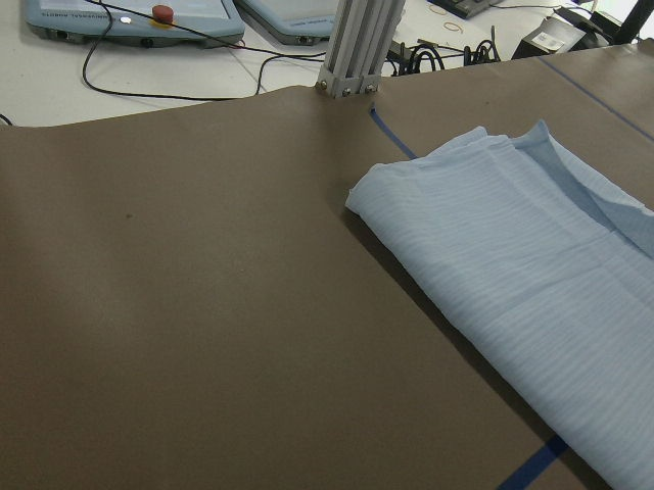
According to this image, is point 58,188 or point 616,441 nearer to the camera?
point 616,441

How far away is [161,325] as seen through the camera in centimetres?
29.4

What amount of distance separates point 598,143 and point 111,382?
61.4cm

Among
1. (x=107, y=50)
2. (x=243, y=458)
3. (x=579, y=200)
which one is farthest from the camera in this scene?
(x=107, y=50)

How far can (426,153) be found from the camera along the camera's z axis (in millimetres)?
497

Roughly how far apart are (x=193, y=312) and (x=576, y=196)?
1.335ft

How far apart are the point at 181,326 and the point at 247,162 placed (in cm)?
17.2

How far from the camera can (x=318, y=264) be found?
0.358 m

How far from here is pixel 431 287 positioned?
35.2 centimetres

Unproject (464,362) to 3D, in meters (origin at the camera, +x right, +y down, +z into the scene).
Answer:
(0.095, 0.080, 0.331)

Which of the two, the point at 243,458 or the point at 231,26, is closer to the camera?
the point at 243,458

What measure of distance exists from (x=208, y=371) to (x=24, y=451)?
9.7 cm

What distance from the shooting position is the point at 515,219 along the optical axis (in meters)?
0.450

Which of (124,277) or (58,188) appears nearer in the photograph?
(124,277)

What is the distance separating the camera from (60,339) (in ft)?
0.895

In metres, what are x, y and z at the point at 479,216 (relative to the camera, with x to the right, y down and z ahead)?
(0.141, -0.029, 0.439)

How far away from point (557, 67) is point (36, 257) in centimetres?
75.8

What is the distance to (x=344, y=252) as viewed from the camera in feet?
1.225

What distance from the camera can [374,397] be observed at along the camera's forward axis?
29.6 centimetres

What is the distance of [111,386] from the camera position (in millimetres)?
263

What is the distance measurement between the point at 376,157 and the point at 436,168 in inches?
2.41

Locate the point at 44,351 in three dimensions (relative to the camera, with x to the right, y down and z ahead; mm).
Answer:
(-159, 58, 266)

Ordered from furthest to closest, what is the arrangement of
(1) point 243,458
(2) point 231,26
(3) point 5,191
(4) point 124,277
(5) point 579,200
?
(2) point 231,26
(5) point 579,200
(3) point 5,191
(4) point 124,277
(1) point 243,458
